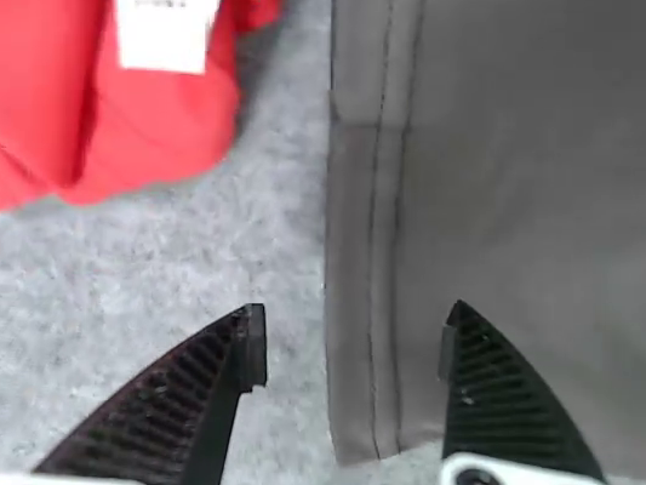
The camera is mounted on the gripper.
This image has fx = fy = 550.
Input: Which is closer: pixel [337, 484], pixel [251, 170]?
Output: pixel [251, 170]
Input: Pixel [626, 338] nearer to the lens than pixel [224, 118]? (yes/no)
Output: no
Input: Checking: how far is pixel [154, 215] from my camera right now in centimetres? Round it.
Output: 14
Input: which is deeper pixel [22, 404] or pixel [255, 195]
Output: pixel [22, 404]
